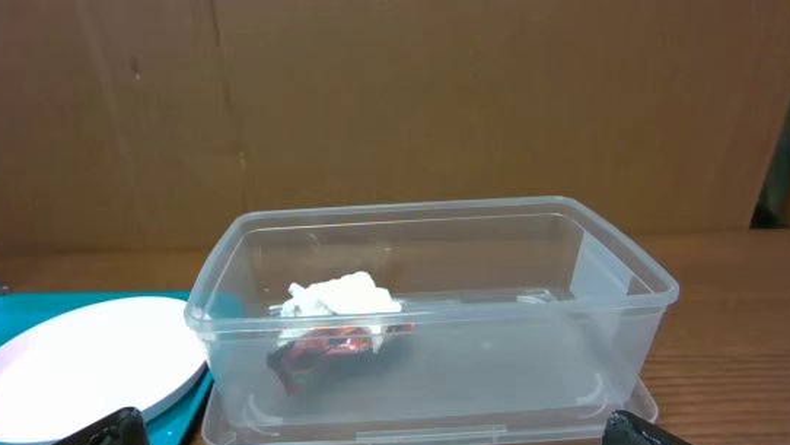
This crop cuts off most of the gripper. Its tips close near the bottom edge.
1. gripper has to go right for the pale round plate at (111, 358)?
no
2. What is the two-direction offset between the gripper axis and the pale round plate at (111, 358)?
left by 229 mm, then down by 177 mm
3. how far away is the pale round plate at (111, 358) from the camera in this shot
approx. 410 mm
